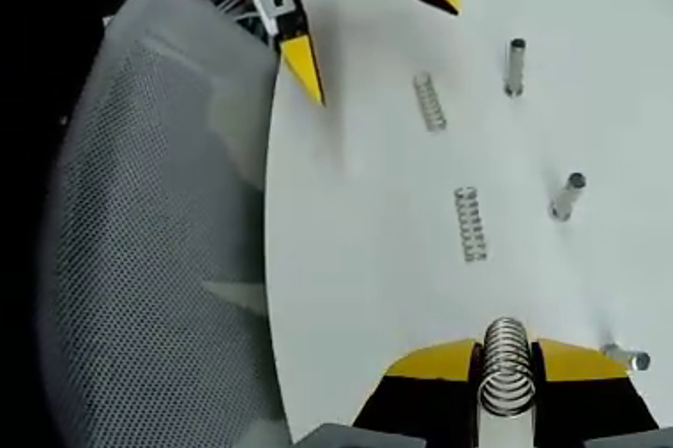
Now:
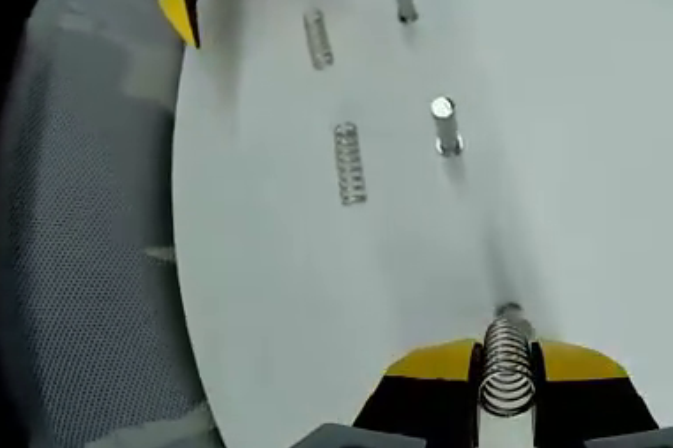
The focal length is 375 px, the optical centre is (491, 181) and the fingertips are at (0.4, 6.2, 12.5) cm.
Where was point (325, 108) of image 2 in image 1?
[442, 169]
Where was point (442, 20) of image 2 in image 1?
[541, 91]
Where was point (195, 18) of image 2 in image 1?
[318, 70]
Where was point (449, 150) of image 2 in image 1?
[562, 217]
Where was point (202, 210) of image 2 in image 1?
[302, 252]
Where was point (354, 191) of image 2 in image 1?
[477, 249]
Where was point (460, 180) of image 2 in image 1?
[567, 242]
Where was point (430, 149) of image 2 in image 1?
[542, 213]
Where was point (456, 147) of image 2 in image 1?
[568, 214]
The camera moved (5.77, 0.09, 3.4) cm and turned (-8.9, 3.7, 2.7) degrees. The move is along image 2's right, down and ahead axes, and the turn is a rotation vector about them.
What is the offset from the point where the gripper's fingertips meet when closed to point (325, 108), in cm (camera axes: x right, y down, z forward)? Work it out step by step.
Same point in image 1: (442, 169)
Lens distortion: too large to triangulate
Depth by eye ≈ 23.8 cm
Right of the camera ≈ -11.5 cm
Down from the camera ≈ -5.1 cm
Offset = (right, down, depth) − fingertips = (-11.5, -5.1, 23.8) − (0.4, 6.2, 12.5) = (-11.9, -11.3, 11.3) cm
Would the fingertips close on that exact spot? no
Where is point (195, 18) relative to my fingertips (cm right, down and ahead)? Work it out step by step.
Same point in image 1: (318, 70)
Lens distortion: too large to triangulate
Depth by eye ≈ 17.1 cm
Right of the camera ≈ -19.5 cm
Down from the camera ≈ -10.8 cm
Offset = (right, down, depth) − fingertips = (-19.5, -10.8, 17.1) − (0.4, 6.2, 12.5) = (-19.9, -17.0, 4.6) cm
Would the fingertips close on that exact spot? no
